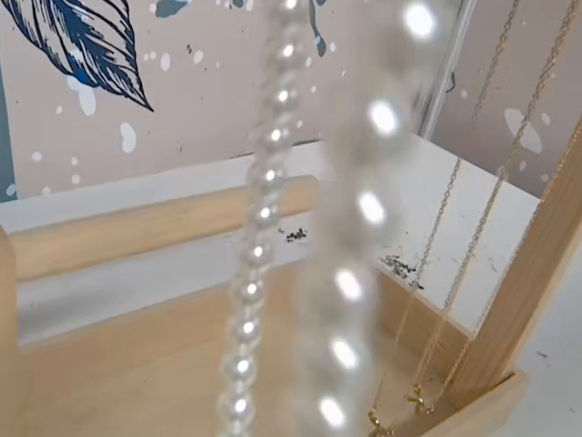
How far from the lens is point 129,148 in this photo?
56.2 cm

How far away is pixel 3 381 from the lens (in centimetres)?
17.4

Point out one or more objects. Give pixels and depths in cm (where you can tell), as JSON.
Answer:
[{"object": "jewelry display stand", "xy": [566, 192], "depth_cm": 30.6}, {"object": "pearl necklace", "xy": [244, 336]}]

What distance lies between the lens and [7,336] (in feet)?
0.546

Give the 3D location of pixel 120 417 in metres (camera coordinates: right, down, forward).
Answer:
(-0.094, 0.102, 0.300)

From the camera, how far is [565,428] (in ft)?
1.257

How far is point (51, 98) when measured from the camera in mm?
486

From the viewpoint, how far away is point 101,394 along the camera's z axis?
311mm

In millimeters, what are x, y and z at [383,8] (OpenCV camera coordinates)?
(8, -17, 54)

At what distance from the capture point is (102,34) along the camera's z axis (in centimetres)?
50.1

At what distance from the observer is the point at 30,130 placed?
0.482 meters
